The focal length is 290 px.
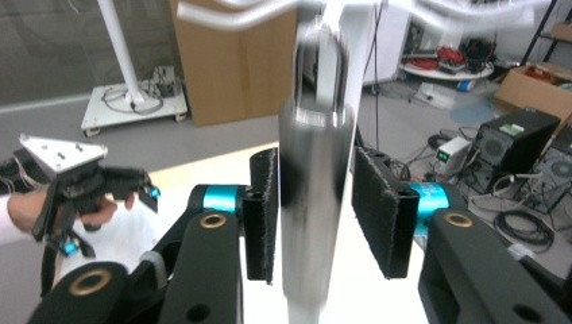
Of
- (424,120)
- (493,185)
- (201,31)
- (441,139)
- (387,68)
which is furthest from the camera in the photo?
(387,68)

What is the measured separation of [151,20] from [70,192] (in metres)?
2.204

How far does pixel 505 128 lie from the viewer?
1.382 meters

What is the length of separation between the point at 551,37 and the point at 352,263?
2840 millimetres

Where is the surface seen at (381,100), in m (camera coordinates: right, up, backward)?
(0.785, 0.504, -2.422)

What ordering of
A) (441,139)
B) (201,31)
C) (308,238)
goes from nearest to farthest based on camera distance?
(308,238) < (201,31) < (441,139)

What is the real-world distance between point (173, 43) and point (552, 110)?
271.6cm

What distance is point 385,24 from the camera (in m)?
2.123

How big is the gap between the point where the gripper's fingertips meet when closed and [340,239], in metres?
0.441

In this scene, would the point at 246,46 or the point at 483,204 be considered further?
the point at 246,46

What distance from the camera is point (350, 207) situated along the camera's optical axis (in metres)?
0.586

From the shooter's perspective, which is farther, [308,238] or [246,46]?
[246,46]

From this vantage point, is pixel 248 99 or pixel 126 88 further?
pixel 126 88

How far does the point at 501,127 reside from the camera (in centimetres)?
138.9

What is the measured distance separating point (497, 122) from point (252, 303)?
5.003ft

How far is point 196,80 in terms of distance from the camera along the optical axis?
1.867 meters

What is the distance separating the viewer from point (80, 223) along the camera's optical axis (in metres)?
0.549

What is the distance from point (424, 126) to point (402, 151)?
1.304 feet

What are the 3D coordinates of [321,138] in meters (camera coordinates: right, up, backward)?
(0.010, 0.007, -0.085)

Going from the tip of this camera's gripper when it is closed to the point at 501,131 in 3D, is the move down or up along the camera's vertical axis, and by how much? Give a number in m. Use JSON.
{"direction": "up", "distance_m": 0.146}

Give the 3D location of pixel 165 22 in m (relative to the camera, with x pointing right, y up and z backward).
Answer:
(-0.909, 1.048, -2.194)

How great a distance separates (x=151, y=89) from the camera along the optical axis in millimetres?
2216

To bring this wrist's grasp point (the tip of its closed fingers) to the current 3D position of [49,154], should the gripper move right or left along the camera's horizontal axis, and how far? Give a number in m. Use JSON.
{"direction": "left", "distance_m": 0.290}

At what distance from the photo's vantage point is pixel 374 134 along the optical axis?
2026mm

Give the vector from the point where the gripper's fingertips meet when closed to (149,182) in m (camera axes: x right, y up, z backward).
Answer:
(-0.212, -0.025, -0.322)

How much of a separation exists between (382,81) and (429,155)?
2.961 feet

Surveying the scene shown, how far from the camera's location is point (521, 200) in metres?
1.459
